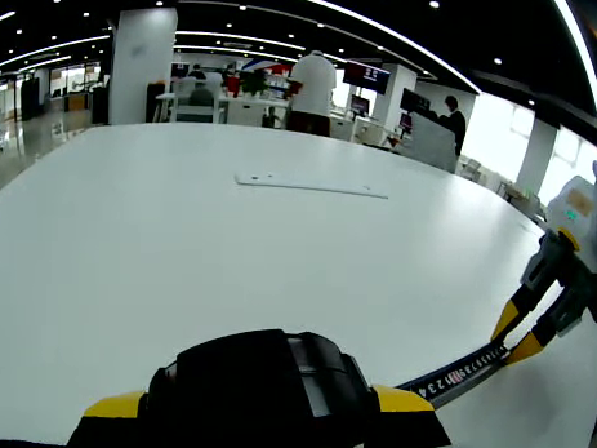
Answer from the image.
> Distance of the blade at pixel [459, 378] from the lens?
About 162 millimeters.
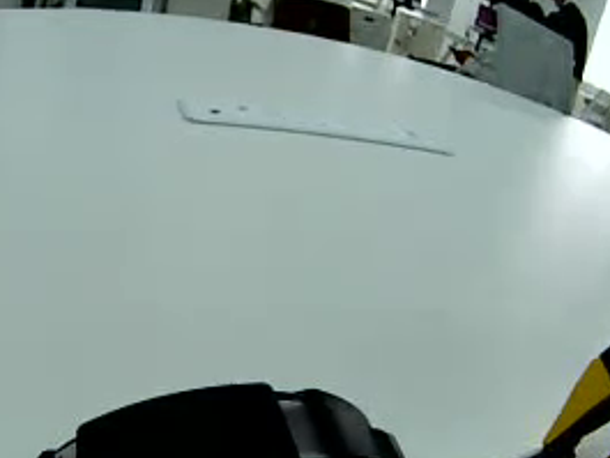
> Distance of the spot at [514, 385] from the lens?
About 224 millimeters.
